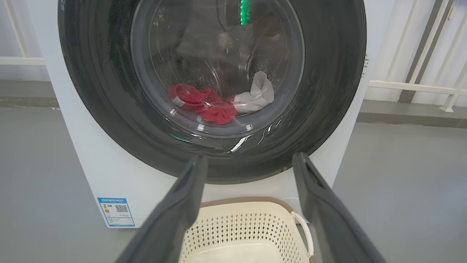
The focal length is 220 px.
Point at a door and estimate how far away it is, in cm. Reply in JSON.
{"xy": [331, 56], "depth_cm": 33.1}
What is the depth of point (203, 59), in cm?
43.4
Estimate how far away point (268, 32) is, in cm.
38.0
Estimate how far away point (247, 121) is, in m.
0.456
